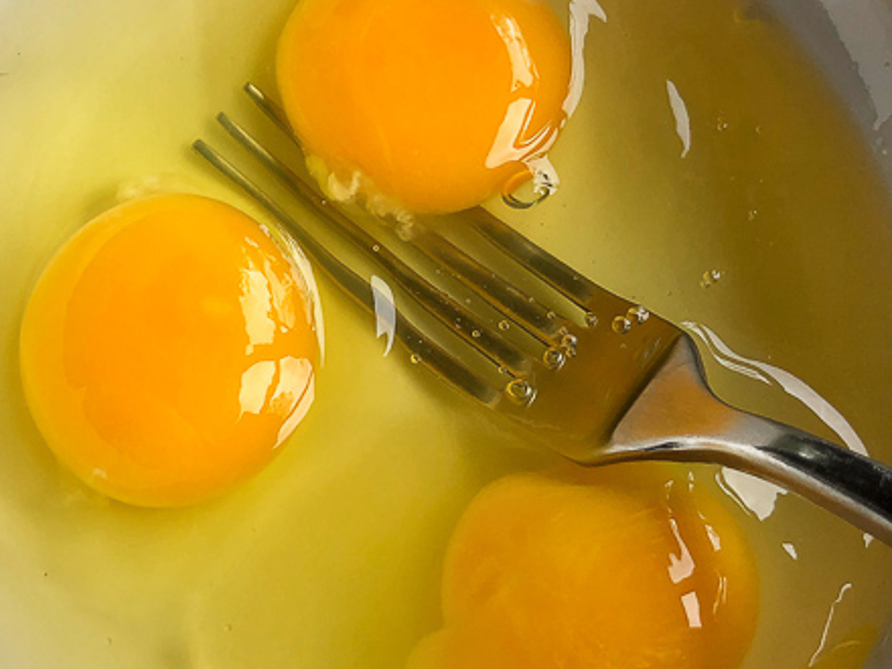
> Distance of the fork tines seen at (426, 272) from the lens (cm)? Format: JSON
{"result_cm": 20.8}
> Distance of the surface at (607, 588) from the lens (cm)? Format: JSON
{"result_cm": 18.9}
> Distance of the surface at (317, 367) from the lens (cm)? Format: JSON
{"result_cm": 20.6}
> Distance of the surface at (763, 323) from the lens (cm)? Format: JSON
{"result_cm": 20.5}
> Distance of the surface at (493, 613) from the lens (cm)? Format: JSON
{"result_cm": 19.2}
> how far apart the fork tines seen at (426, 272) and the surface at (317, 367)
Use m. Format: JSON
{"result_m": 0.018}
